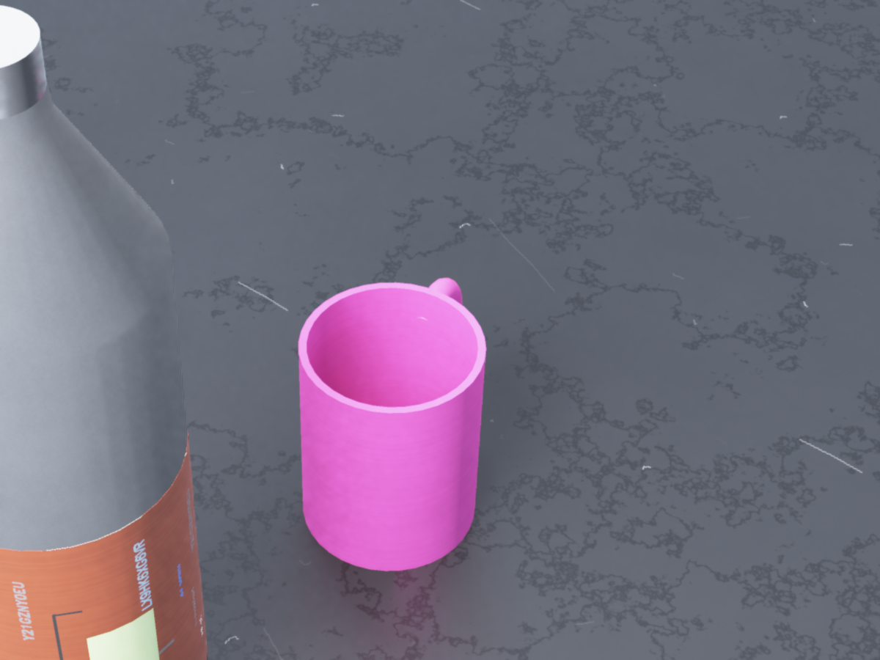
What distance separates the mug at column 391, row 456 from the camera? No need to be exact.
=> 70 cm
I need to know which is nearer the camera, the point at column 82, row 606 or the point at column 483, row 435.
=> The point at column 82, row 606
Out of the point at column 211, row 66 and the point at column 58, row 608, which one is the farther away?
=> The point at column 211, row 66
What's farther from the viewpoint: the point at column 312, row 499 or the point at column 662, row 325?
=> The point at column 662, row 325
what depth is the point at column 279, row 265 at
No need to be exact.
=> 89 cm
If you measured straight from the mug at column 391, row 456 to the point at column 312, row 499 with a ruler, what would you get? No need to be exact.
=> 6 cm
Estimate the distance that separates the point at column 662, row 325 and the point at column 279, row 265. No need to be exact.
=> 19 cm
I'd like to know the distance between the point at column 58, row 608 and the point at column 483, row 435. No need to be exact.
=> 27 cm
